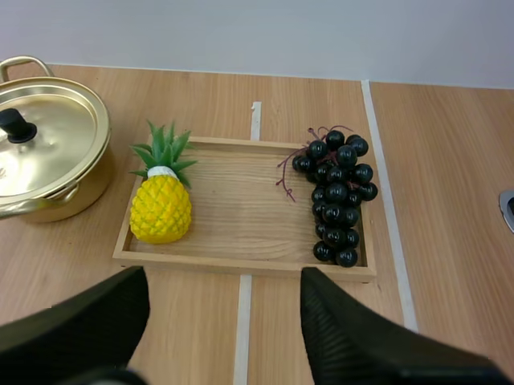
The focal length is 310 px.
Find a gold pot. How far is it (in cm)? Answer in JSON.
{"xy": [56, 156], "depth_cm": 30.6}
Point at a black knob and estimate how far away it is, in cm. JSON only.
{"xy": [20, 131], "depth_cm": 30.3}
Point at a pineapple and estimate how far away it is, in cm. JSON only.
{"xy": [161, 204], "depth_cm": 29.0}
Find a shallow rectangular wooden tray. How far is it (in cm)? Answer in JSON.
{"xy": [249, 228], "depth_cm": 34.3}
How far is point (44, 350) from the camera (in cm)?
6.7
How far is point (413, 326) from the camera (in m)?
0.304
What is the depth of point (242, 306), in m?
0.310
